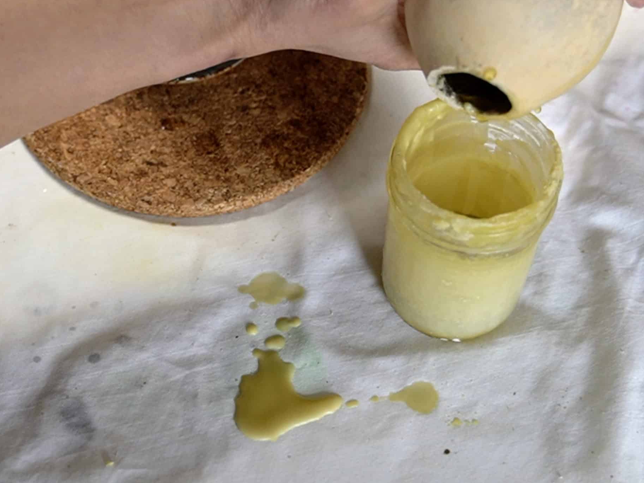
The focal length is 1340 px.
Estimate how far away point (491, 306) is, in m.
0.632
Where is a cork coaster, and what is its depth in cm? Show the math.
Location: (211, 136)
Edges: (53, 171), (363, 101)
Size in pixels = sqrt((363 - 53)^2 + (171 - 101)^2) = 318 px
Physical size: about 16.8 cm
Distance from the camera = focal length * physical size / size in pixels = 1340 * 16.8 / 318 = 70.8 cm
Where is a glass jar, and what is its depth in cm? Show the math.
Location: (465, 217)
Edges: (436, 335), (489, 120)
Size in pixels = sqrt((489 - 436)^2 + (335 - 120)^2) = 221 px
Physical size: about 10.4 cm
Distance from the camera = focal length * physical size / size in pixels = 1340 * 10.4 / 221 = 63.1 cm
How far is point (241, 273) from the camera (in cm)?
66.8
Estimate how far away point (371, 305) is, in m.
0.659
